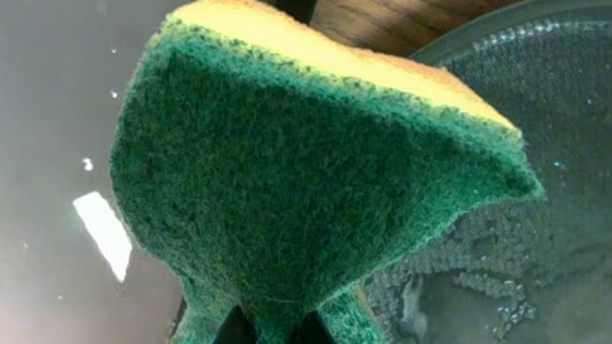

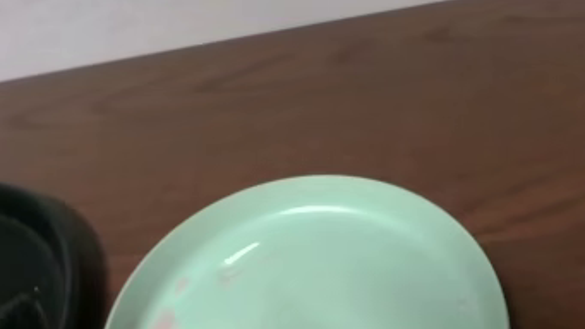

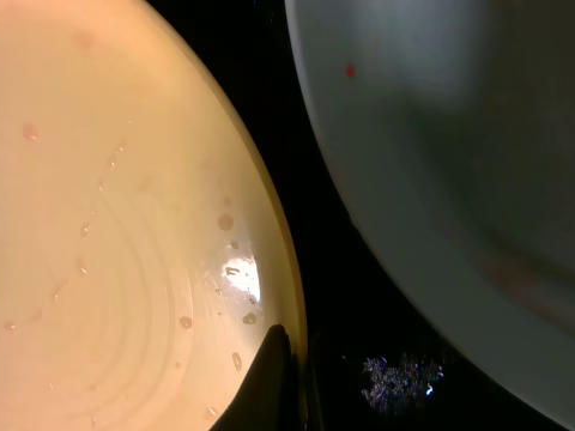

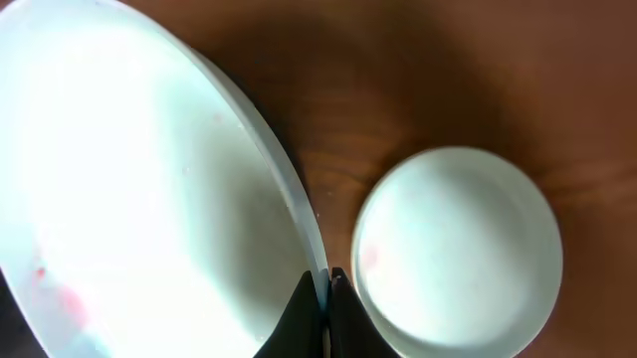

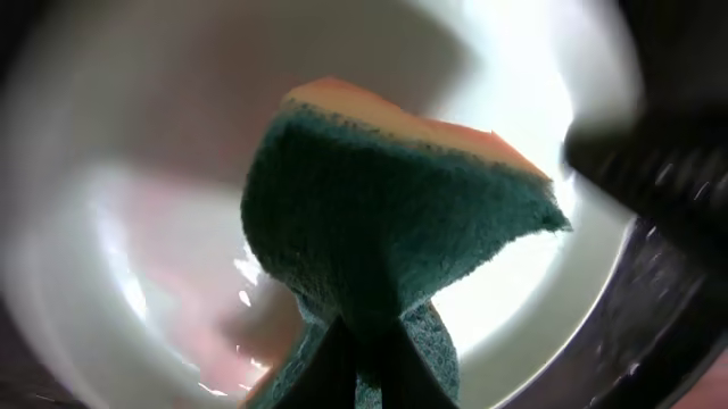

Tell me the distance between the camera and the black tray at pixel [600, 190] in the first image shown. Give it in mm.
About 274 mm.
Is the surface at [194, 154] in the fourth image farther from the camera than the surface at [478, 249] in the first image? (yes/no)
No.
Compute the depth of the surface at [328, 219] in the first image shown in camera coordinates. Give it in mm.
About 78 mm.
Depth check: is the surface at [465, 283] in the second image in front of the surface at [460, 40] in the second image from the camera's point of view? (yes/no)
Yes.
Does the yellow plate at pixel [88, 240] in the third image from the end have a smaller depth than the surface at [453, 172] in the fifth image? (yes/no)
No.
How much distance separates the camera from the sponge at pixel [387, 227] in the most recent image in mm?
About 75 mm.
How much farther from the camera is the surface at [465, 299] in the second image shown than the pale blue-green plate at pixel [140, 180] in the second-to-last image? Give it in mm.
115 mm.
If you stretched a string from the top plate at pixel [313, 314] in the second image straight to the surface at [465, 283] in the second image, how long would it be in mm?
About 76 mm.
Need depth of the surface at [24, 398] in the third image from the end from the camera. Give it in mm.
About 125 mm.
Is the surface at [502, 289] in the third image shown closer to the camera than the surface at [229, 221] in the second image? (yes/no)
Yes.
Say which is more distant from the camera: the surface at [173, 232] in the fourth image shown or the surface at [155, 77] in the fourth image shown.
The surface at [173, 232] in the fourth image shown.
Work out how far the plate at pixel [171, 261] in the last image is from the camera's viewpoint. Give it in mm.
About 117 mm.
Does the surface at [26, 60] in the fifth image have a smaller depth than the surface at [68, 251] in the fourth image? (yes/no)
Yes.
